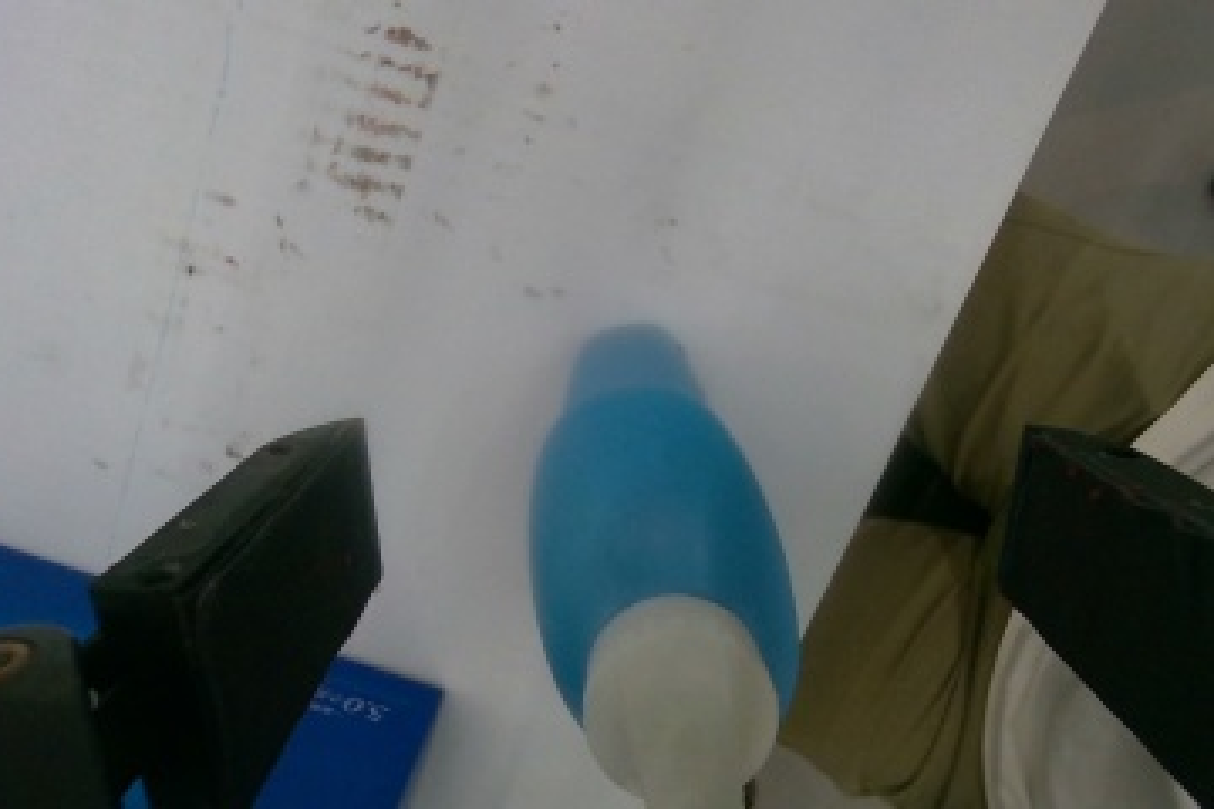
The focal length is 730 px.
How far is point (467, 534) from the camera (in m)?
0.32
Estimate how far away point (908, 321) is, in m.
0.30
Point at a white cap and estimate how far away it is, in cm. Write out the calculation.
Pixel: (679, 699)
Opposite edges: (585, 702), (777, 702)
Size in the image = 777 − 585 = 192 px
Physical size ≈ 3.1 cm
Depth = focal length × physical size / size in the image = 730 × 3.1 / 192 = 11.8 cm
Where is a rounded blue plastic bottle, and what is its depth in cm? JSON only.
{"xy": [666, 611], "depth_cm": 12.0}
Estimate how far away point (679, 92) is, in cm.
28.2
